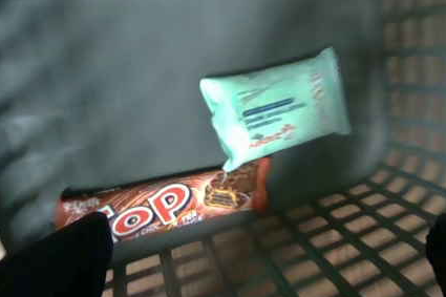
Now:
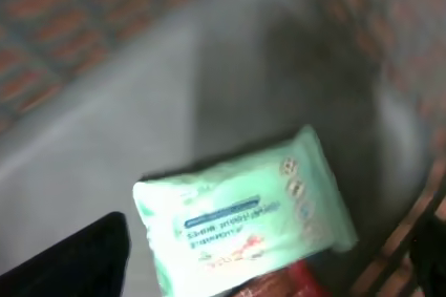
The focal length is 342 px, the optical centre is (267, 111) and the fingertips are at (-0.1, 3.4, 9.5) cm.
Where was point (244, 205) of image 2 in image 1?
[283, 103]
